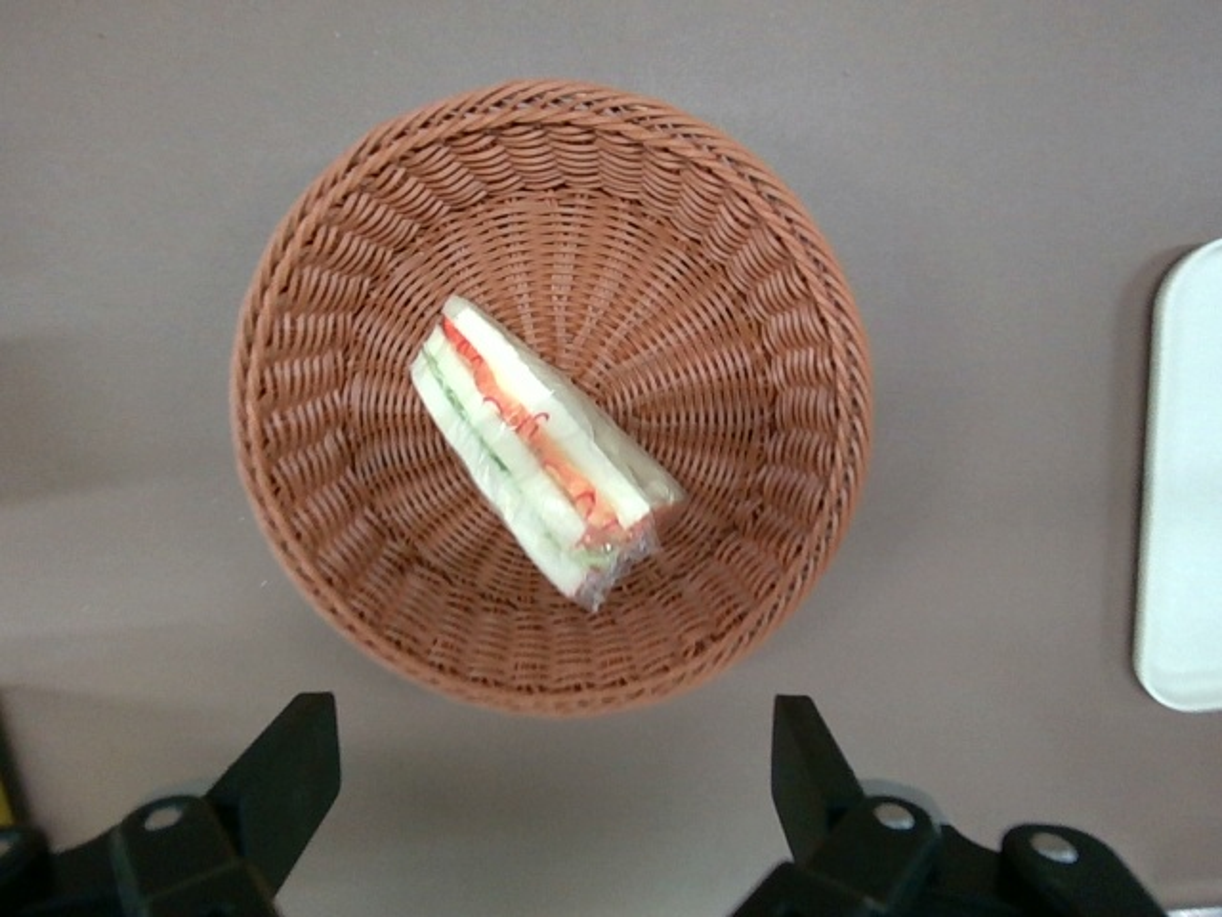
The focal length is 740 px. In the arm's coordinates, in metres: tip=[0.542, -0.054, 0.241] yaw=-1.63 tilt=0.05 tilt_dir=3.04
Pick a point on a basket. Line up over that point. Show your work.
Basket: at (604, 220)
Going straight down, the gripper lands at: (582, 544)
Offset right in the picture ~ 0.009 m
Offset up in the picture ~ 0.127 m
Picture right, in the arm's axes = (cos(yaw), sin(yaw)) = (cos(-1.63), sin(-1.63)) = (-0.059, -0.998)
Picture up, in the arm's axes = (-sin(yaw), cos(yaw)) = (0.998, -0.059)
Move = offset right * picture right + offset up * picture up = 0.009 * (-0.059, -0.998) + 0.127 * (0.998, -0.059) = (0.126, -0.016) m
Goal = tip + move = (0.542, -0.054) + (0.126, -0.016) = (0.668, -0.070) m
Length of the move = sqrt(0.126**2 + (-0.016)**2) = 0.127 m
Already lined up (within 0.02 m)? 0.127 >= 0.02, so no
